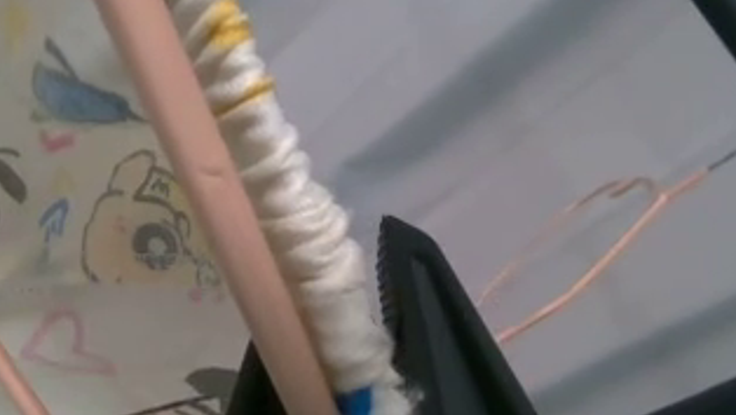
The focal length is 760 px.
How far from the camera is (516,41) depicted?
109.3 cm

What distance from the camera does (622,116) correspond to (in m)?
1.022

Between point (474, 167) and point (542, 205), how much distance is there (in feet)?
0.414

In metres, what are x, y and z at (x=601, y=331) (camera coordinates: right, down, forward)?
(0.312, 0.169, 1.058)

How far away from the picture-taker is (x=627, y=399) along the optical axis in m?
1.029

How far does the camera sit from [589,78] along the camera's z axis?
40.96 inches

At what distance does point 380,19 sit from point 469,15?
0.539 ft

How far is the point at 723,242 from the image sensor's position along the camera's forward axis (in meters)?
0.927

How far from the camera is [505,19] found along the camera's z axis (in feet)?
3.590

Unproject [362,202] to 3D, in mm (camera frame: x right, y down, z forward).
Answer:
(-13, -7, 1289)

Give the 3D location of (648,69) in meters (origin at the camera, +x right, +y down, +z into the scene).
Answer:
(0.341, -0.168, 0.990)

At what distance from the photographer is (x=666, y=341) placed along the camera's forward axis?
38.75 inches

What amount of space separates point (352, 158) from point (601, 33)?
475mm

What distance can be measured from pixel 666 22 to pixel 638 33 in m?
0.040

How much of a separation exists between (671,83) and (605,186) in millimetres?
161

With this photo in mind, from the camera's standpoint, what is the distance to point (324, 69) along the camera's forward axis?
134.6 centimetres

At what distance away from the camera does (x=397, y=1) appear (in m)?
1.202
